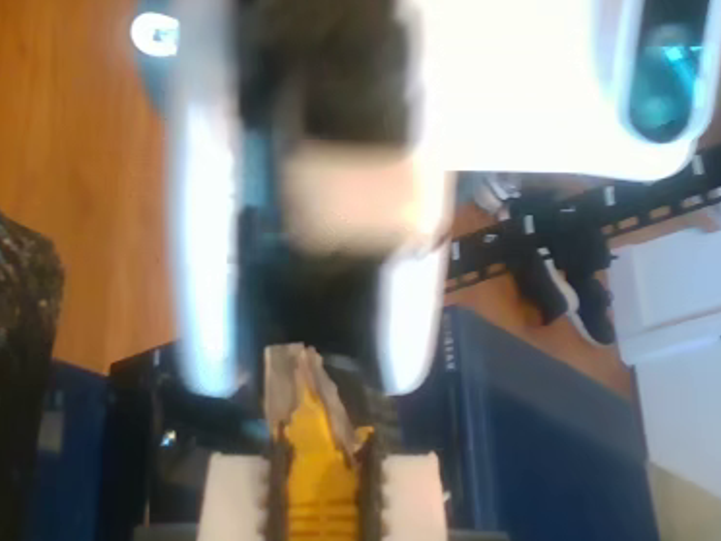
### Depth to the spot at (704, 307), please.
Approximately 3722 millimeters

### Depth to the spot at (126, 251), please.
Approximately 2201 millimeters

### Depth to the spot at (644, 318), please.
Approximately 3861 millimeters

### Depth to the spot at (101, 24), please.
Approximately 2321 millimeters

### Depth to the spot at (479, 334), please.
Approximately 603 millimeters

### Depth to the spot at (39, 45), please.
Approximately 2161 millimeters

